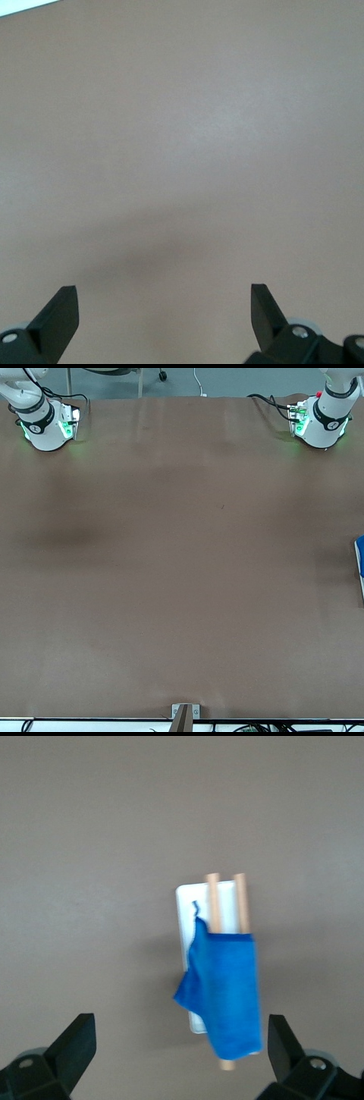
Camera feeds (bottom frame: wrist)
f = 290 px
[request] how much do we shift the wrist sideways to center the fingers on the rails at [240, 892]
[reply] right 6.2 centimetres
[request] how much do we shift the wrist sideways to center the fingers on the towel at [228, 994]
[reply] right 4.5 centimetres
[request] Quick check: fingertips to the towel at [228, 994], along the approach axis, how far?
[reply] about 19.8 centimetres
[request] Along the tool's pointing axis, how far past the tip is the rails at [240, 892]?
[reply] about 22.6 centimetres
